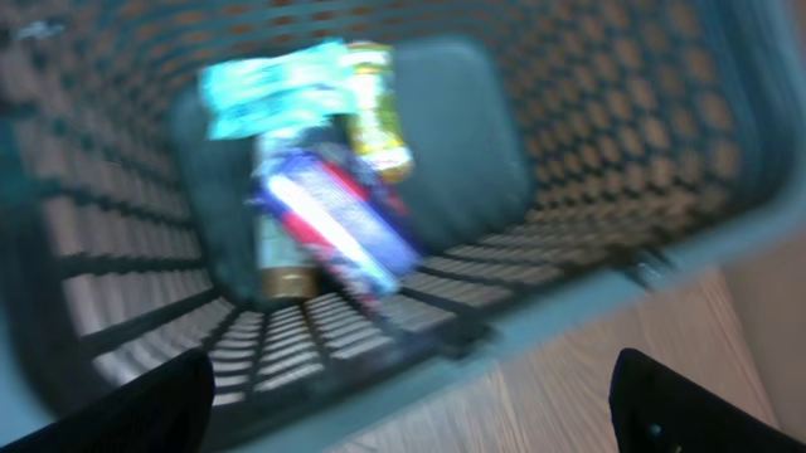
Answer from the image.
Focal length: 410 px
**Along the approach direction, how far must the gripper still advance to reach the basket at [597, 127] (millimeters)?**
The basket at [597, 127] is 311 millimeters ahead.

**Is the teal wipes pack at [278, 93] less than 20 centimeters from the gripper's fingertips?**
no

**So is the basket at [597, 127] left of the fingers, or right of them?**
The answer is right.

